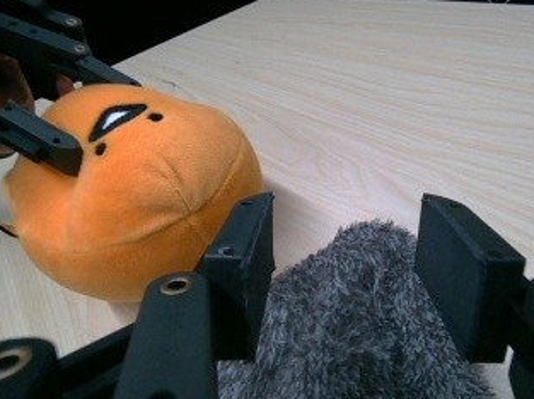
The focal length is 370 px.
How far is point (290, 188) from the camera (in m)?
0.27
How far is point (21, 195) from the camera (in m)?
0.18
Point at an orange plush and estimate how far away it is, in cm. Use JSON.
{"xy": [118, 224], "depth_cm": 15.8}
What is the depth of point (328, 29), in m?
0.50
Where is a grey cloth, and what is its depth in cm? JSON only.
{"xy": [357, 343], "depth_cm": 12.9}
